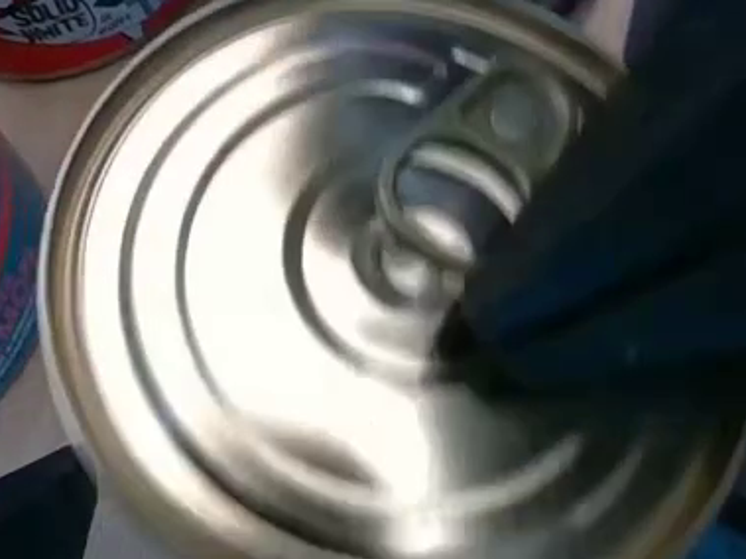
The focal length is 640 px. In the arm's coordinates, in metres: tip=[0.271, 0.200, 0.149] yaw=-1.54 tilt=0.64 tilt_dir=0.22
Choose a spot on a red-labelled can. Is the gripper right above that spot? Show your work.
Red-labelled can: pixel (32, 40)
Where the gripper would land: (340, 471)
Error right in the picture ~ -0.059 m
Error up in the picture ~ 0.087 m
Picture right, in the arm's axes = (cos(yaw), sin(yaw)) = (cos(-1.54), sin(-1.54)) = (0.031, -1.000)
Picture up, in the arm's axes = (-sin(yaw), cos(yaw)) = (1.000, 0.031)
Move = error right * picture right + error up * picture up = -0.059 * (0.031, -1.000) + 0.087 * (1.000, 0.031) = (0.085, 0.062) m
New position = tip + move = (0.271, 0.200) + (0.085, 0.062) = (0.356, 0.262) m
Length of the move = sqrt(0.085**2 + 0.062**2) = 0.105 m
Lined up (within 0.02 m)? 0.105 >= 0.02, so no
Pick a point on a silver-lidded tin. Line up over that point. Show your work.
Silver-lidded tin: pixel (321, 138)
Where the gripper would land: (340, 471)
Error right in the picture ~ -0.001 m
Error up in the picture ~ 0.047 m
Picture right, in the arm's axes = (cos(yaw), sin(yaw)) = (cos(-1.54), sin(-1.54)) = (0.031, -1.000)
Picture up, in the arm's axes = (-sin(yaw), cos(yaw)) = (1.000, 0.031)
Move = error right * picture right + error up * picture up = -0.001 * (0.031, -1.000) + 0.047 * (1.000, 0.031) = (0.047, 0.002) m
New position = tip + move = (0.271, 0.200) + (0.047, 0.002) = (0.318, 0.202) m
Length of the move = sqrt(0.047**2 + 0.002**2) = 0.047 m
Lined up before the move (within 0.02 m)? 0.047 >= 0.02, so no
